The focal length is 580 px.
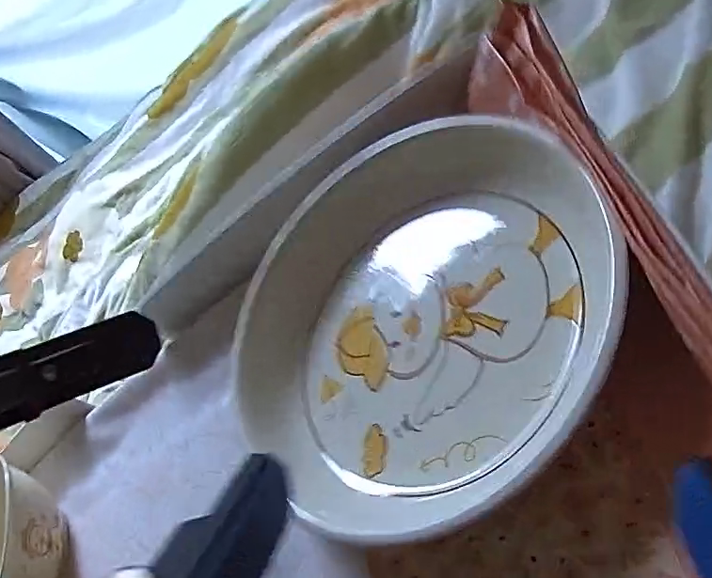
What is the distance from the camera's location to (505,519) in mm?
184

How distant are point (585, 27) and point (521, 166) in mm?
360

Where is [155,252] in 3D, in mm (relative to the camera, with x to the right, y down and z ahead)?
(-256, -47, 704)

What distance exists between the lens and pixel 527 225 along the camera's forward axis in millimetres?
227

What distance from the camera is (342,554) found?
0.22m

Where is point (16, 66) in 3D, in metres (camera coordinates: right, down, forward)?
(-0.976, -0.607, 1.323)

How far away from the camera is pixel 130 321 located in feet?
0.62

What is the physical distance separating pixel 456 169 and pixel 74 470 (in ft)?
1.14

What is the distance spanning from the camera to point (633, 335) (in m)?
0.18

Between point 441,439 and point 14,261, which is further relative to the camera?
point 14,261

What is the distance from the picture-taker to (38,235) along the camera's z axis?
1.29 meters

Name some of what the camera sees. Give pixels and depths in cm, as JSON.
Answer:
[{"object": "small bowl", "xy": [27, 537], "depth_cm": 31.9}]

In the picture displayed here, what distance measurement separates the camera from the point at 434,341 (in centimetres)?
23.3

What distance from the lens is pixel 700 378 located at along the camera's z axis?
159 mm

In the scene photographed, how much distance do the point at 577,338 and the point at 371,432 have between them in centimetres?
9.1

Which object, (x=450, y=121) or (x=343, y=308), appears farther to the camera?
(x=343, y=308)

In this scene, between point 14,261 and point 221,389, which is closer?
point 221,389

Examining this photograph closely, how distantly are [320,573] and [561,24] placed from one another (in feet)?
1.72
